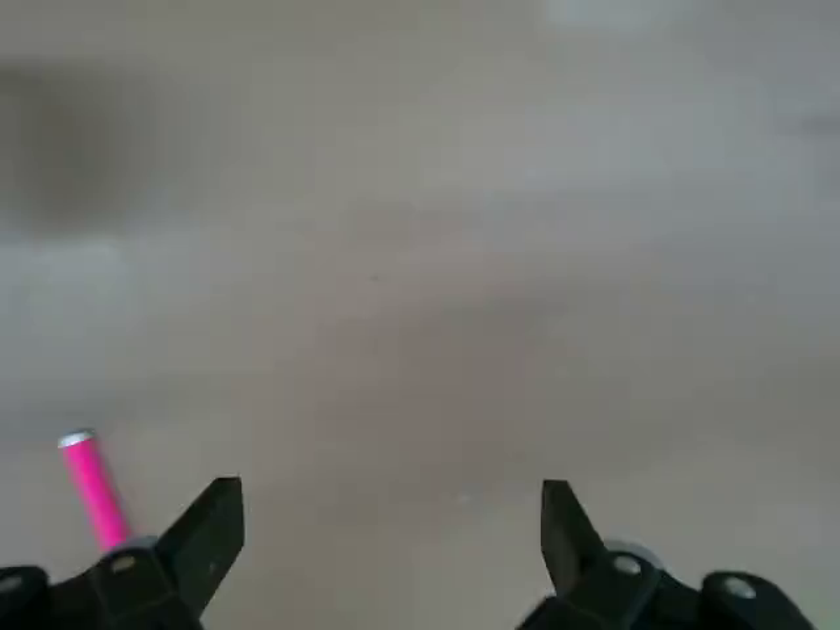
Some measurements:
- which way to nudge the arm for the pink marker, left or right
- Left.
